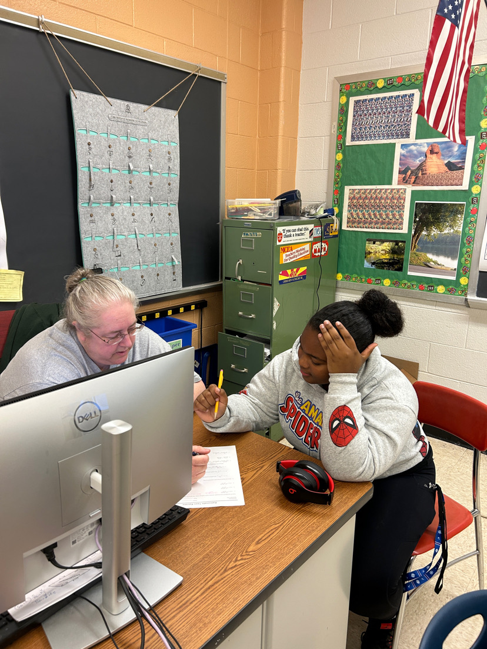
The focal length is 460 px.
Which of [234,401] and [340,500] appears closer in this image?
[340,500]

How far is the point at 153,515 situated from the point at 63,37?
85.8 inches

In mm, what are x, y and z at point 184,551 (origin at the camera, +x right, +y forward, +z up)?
(-123, 955, -471)

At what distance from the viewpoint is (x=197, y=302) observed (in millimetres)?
3084

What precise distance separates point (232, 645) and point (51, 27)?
241 centimetres

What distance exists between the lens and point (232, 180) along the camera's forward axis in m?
3.19

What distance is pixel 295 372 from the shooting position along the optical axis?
4.79 ft

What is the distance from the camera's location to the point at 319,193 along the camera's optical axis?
3.37 meters

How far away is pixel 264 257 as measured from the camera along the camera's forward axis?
107 inches

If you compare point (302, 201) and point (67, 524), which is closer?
point (67, 524)

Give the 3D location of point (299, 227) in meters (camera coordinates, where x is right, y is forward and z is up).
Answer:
(0.34, 2.80, 0.59)

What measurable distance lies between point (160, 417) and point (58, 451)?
7.8 inches

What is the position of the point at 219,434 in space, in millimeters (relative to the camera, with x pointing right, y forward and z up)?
(-75, 1447, -348)

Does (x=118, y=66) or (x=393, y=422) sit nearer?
(x=393, y=422)

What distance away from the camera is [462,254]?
2801mm

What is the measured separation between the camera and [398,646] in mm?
1561

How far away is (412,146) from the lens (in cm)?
286

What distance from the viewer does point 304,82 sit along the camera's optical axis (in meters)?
3.30

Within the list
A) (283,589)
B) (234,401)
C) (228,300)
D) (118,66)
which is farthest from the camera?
(228,300)

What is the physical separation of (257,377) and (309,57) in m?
2.70

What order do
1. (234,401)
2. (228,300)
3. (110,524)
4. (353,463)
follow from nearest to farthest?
(110,524)
(353,463)
(234,401)
(228,300)

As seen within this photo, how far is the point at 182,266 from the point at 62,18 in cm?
138

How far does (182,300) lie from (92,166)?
1.01 meters
